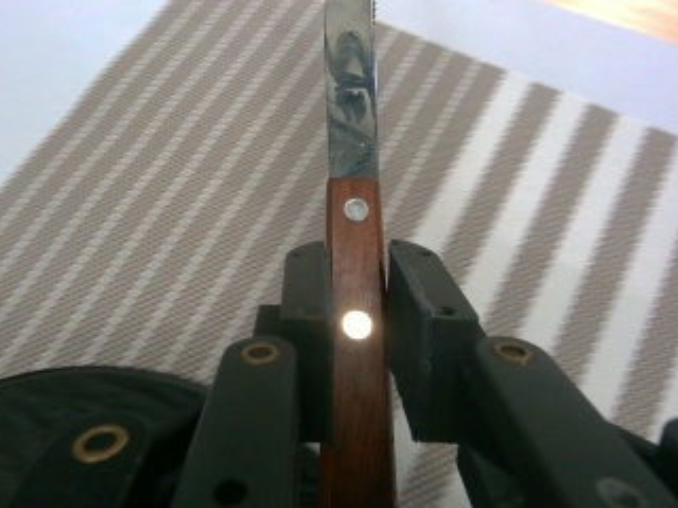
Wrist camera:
In camera coordinates, the spot at pixel (579,166) has a depth of 173 millimetres.
A straight line from the spot at pixel (344,41) to the spot at pixel (418,153) would be 68 millimetres long.
The distance between the lens and the spot at pixel (344,41) is 117 millimetres.
